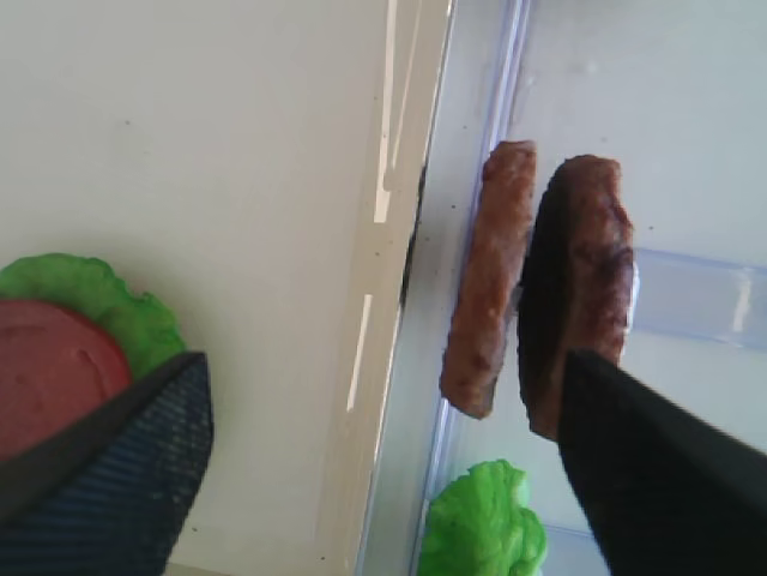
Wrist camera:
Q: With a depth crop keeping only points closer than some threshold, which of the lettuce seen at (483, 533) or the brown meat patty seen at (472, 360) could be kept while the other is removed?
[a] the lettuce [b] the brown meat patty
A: [b] the brown meat patty
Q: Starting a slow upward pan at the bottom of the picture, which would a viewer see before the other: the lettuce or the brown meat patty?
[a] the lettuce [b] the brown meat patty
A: [a] the lettuce
